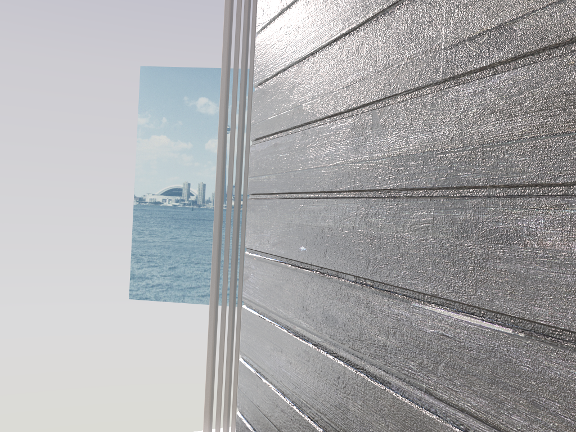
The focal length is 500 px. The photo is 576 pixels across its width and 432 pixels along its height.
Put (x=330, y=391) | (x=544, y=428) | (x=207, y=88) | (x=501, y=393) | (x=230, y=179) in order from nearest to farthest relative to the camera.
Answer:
(x=544, y=428)
(x=501, y=393)
(x=330, y=391)
(x=230, y=179)
(x=207, y=88)

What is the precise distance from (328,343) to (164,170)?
31576 mm

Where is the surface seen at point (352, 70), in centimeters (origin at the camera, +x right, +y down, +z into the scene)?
(10, -22, 76)

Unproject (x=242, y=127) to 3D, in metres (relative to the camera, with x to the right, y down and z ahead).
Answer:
(-0.15, -0.30, 1.66)

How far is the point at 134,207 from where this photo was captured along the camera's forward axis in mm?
31441

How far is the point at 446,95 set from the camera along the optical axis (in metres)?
0.57

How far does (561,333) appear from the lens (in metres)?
0.44

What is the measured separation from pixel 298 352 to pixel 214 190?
99.9 ft

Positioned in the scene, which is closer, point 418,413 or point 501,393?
point 501,393

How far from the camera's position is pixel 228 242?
1.63 m

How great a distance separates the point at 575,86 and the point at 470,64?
134mm

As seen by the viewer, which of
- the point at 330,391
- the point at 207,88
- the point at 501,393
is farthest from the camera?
the point at 207,88

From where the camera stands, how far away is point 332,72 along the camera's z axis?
82cm

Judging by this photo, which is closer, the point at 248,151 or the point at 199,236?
the point at 248,151

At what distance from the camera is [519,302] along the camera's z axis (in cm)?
47

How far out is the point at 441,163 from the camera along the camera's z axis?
0.58 m

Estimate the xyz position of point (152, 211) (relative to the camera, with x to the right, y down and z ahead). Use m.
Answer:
(-8.53, -0.26, 31.33)

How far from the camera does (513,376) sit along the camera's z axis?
474 mm

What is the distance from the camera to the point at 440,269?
571 mm

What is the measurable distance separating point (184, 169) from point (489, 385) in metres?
31.5

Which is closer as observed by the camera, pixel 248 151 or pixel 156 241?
pixel 248 151

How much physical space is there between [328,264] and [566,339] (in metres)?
0.41

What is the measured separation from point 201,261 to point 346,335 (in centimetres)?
3087
